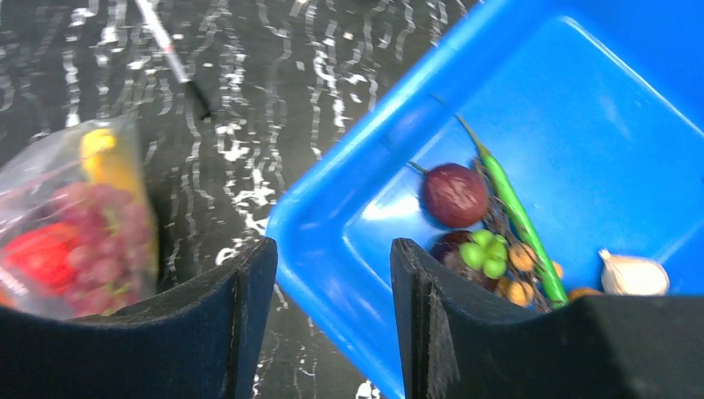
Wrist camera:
From the look of it, pixel (351, 97) is 37 cm from the camera.
The range from the camera to pixel (486, 130) is 36 cm.
From where the picture was taken, pixel (630, 179) is about 34 cm away.
The distance from the camera to pixel (368, 273) is 36 cm.
From where the picture was taken, pixel (522, 193) is about 35 cm away.
Pixel (323, 341) appears at a camera distance of 37 cm.
